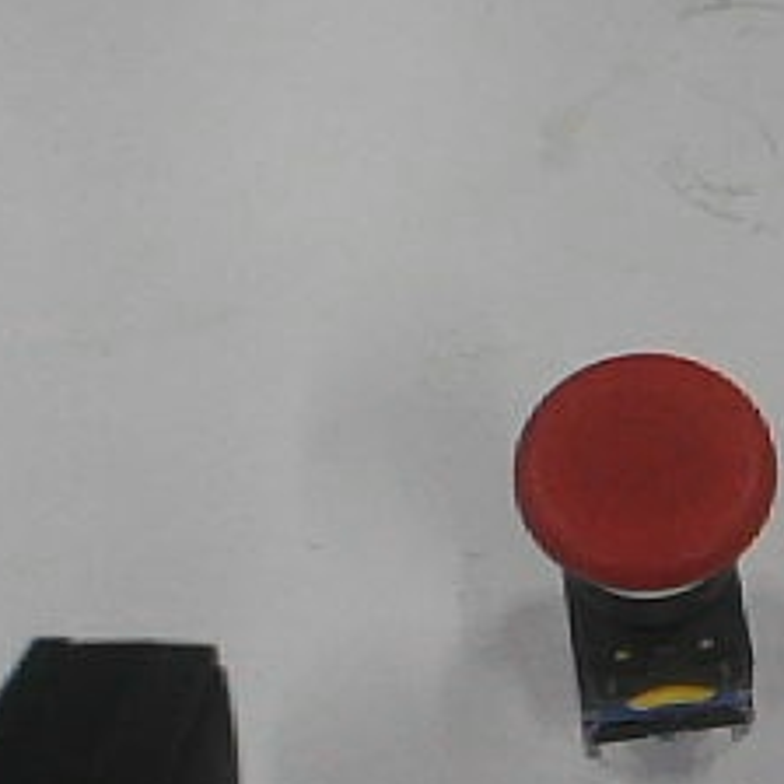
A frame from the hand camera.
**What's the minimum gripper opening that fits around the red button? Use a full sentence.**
The red button is approximately 0.038 m in width.

